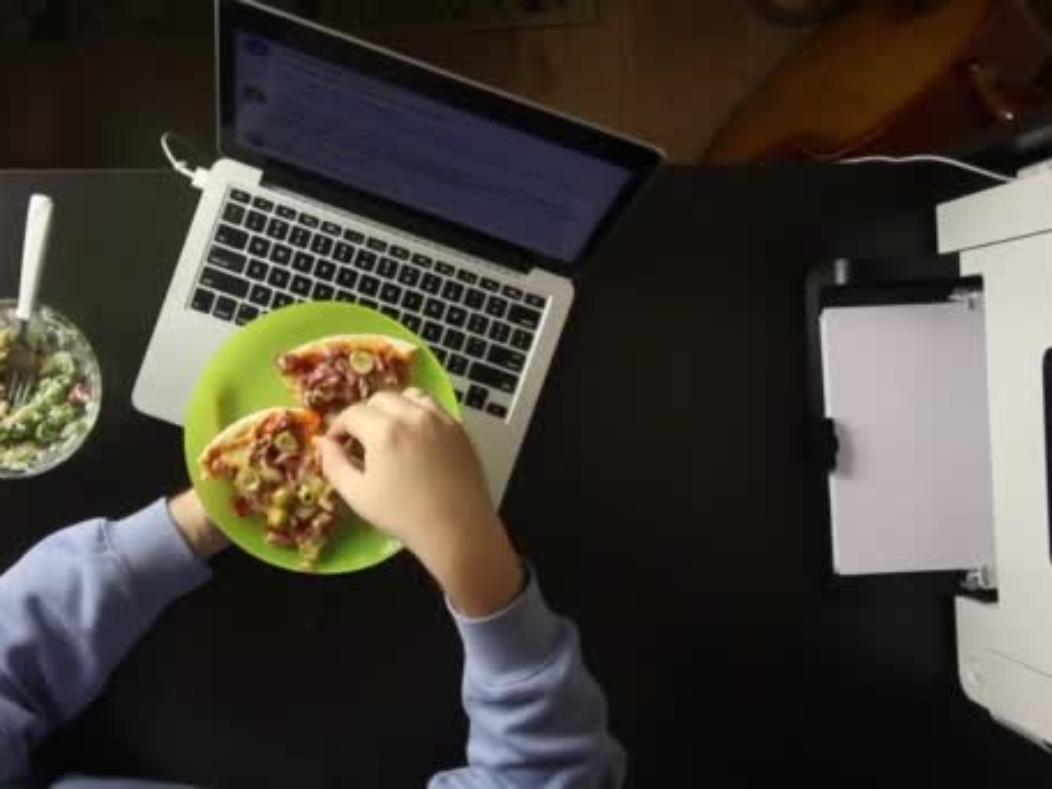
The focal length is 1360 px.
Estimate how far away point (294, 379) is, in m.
1.02
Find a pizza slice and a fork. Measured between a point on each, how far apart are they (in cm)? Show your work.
Pizza slice: at (277, 478), depth ≈ 99.4 cm
Fork: at (26, 303), depth ≈ 105.3 cm
Difference across the image ≈ 24.0 cm
Depth difference = 105.3 - 99.4 = 5.9 cm
Total distance = √(difference across the image² + depth difference²) = √(24.0² + 5.9²) = 24.7 cm
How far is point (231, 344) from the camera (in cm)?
101.9
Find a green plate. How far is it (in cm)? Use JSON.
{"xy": [266, 388], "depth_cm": 102.6}
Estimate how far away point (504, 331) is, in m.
1.06
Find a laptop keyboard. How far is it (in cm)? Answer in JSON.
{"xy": [379, 282], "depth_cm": 105.8}
